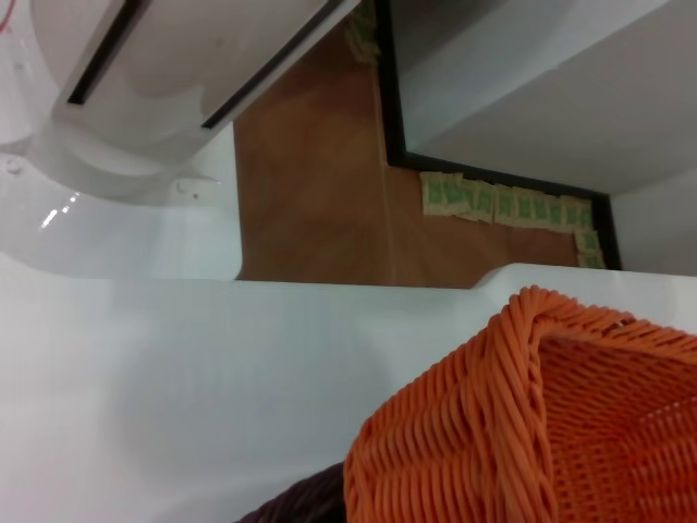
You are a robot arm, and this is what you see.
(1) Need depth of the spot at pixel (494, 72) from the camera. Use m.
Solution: Measured from the camera, the spot at pixel (494, 72) is 1.302 m away.
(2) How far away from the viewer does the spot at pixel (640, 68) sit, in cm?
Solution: The camera is separated from the spot at pixel (640, 68) by 121.8 cm.
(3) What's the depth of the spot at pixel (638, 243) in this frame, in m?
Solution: The camera sees the spot at pixel (638, 243) at a depth of 1.883 m.
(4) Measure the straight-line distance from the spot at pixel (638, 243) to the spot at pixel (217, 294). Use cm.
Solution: The spot at pixel (638, 243) and the spot at pixel (217, 294) sit about 173.5 cm from each other.
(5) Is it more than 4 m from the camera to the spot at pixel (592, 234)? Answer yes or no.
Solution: no
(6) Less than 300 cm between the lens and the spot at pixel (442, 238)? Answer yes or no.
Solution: yes
